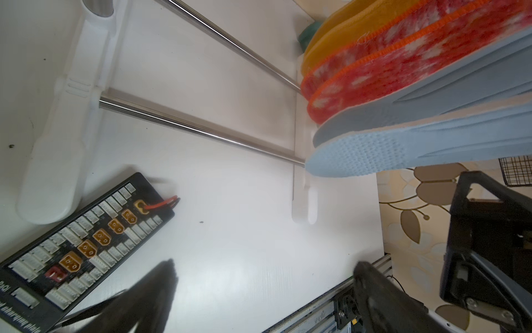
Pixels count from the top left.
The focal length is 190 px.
displacement to the steel bar at pixel <272, 70>, fingertip origin, gripper axes Right by 0.015 meters / up by 0.080 meters / forward by 0.396 meters
